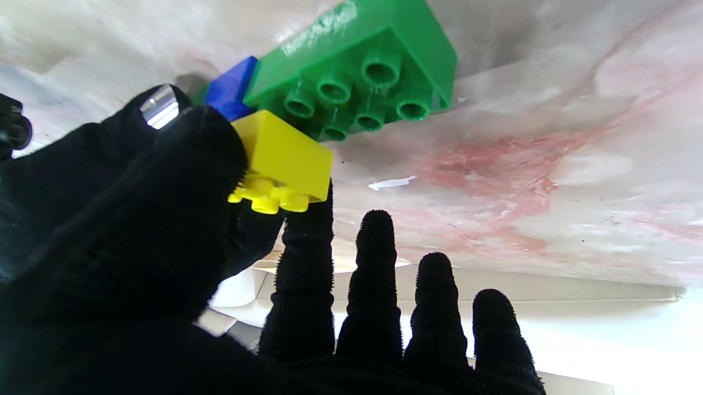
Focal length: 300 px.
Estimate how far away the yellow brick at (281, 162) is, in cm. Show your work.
Real size ≈ 3.0 cm
Edge pixels: (279, 208), (283, 120)
Size in pixels = √((283 − 279)² + (208 − 120)²) = 88 px
Depth = focal length × real size / size in pixels = 300 × 3.0 / 88 = 10.2 cm
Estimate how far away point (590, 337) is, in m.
0.367
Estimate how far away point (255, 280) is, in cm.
76.4
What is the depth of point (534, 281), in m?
0.420
